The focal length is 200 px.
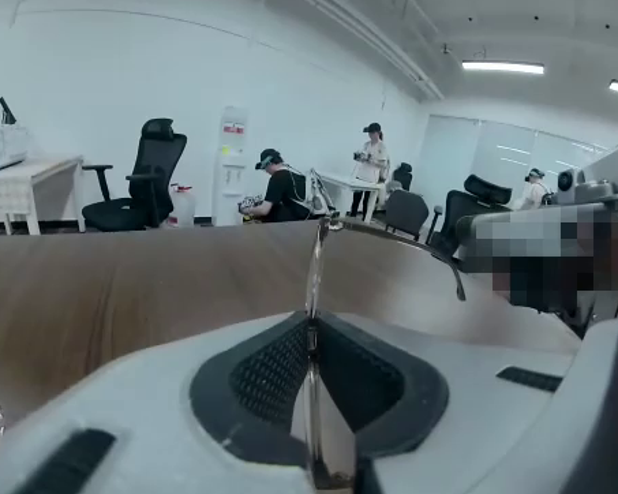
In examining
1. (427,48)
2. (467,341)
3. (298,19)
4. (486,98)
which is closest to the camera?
(467,341)

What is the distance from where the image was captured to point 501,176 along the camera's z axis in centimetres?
269.8

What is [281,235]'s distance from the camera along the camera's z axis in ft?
1.930

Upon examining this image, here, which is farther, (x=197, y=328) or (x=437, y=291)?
(x=437, y=291)

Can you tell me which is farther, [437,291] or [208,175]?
[208,175]

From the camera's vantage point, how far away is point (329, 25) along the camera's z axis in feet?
5.790

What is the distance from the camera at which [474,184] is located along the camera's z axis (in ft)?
3.696

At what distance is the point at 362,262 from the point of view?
53.3cm

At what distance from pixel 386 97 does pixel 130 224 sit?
3.942 meters

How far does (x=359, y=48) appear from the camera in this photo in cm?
215.9

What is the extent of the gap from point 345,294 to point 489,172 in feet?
13.873

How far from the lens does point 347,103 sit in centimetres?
250.4

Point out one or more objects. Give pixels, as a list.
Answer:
- thin wire glasses (315, 269)

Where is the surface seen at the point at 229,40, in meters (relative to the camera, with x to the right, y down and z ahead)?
(-0.822, -2.037, 1.371)

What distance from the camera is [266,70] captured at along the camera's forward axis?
1735mm

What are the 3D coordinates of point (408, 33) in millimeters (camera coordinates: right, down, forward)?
(1728, -3527, 2148)

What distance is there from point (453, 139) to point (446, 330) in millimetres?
4472

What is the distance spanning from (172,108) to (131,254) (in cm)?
194.2
